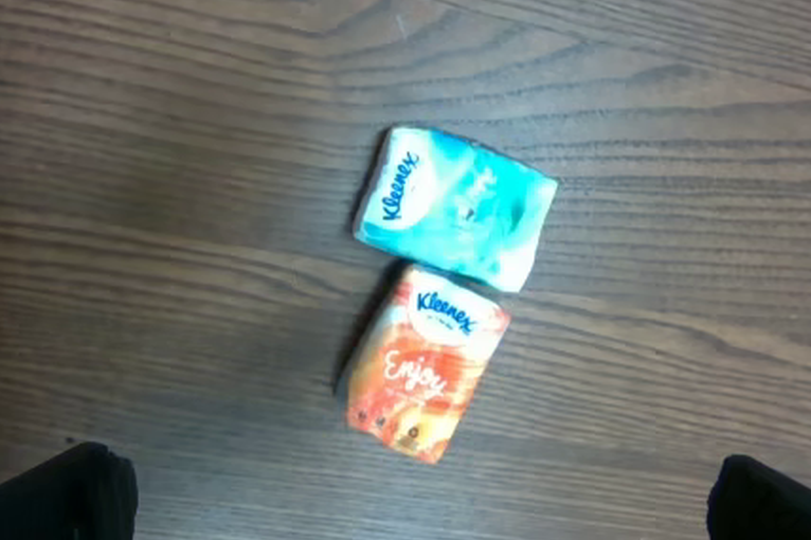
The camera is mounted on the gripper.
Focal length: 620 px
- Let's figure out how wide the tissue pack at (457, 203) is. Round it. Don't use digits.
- Seven centimetres.
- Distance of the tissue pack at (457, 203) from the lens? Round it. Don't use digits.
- Twenty-six centimetres.
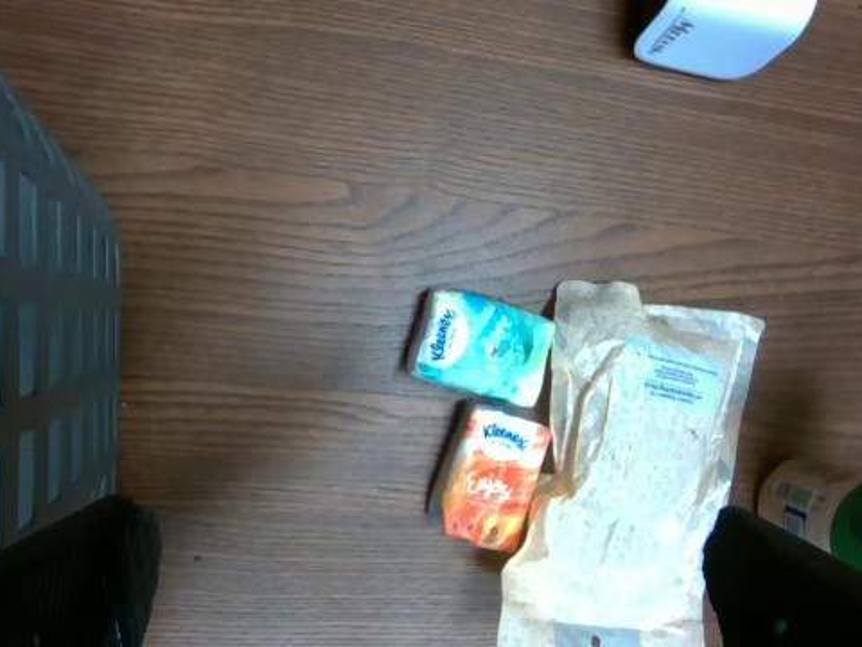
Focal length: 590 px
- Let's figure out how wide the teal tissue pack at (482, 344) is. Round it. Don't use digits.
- Five centimetres.
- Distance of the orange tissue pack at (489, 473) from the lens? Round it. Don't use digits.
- Thirty-three centimetres.
